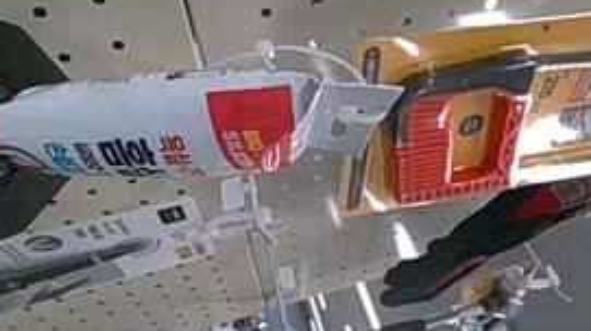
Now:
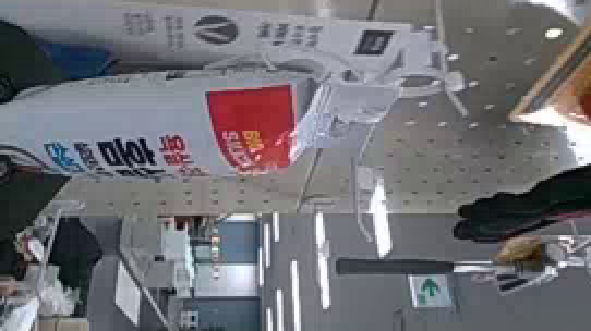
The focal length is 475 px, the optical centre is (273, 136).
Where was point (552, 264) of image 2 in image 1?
[513, 295]
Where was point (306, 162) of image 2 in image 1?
[247, 266]
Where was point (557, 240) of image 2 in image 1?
[508, 272]
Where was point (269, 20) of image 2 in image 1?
[77, 224]
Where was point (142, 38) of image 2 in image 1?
out of view
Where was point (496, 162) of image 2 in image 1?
[421, 216]
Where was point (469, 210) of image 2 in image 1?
[389, 278]
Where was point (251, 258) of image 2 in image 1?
out of view
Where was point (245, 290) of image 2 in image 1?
out of view
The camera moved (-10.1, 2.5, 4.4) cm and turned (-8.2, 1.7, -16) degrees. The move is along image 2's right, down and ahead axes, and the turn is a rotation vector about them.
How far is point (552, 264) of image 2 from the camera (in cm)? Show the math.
Same point in image 1: (513, 295)
Lens distortion: small
Corrected for the turn = (513, 295) rotated by (8.2, -1.7, 16) degrees = (445, 275)
Parallax in x = 445 − 552 = -107 px
Pixels from centre = 445 − 273 = 172 px
Depth = (focal length × move right − pixels from centre × move ahead) ÷ parallax = (475 × (-10.1) − 172 × 4.4) ÷ (-107) = (-4797.5 − 756.8) ÷ (-107) = -5554.3 ÷ (-107) = 51.9 cm
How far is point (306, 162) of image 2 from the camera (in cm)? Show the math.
Same point in image 1: (247, 266)
Lens distortion: small
Corrected for the turn = (247, 266) rotated by (8.2, -1.7, 16) degrees = (209, 183)
Parallax in x = 209 − 306 = -97 px
Pixels from centre = 209 − 273 = -64 px
Depth = (focal length × move right − pixels from centre × move ahead) ÷ parallax = (475 × (-10.1) − (-64) × 4.4) ÷ (-97) = (-4797.5 − (-281.6)) ÷ (-97) = -4515.9 ÷ (-97) = 46.6 cm
